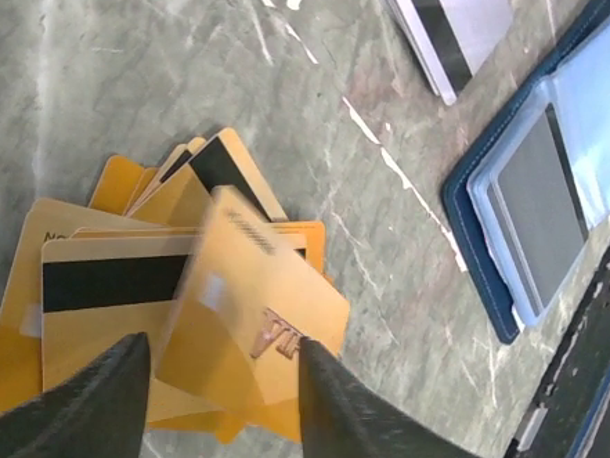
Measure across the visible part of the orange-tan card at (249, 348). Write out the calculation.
Physical size ≈ 5.2 cm
Endpoints: (227, 408), (287, 245)
Size in pixels = √((287 - 227)² + (408 - 245)²) = 174 px
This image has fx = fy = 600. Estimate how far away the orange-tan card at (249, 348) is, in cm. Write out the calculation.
Distance from the camera = focal length · physical size / size in pixels = 600 · 5.2 / 174 = 17.9 cm
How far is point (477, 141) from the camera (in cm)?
25.7
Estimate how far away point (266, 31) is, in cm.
18.6
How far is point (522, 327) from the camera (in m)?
0.299
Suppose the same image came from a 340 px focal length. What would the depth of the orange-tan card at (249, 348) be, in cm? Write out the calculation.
Distance from the camera = focal length · physical size / size in pixels = 340 · 5.2 / 174 = 10.2 cm
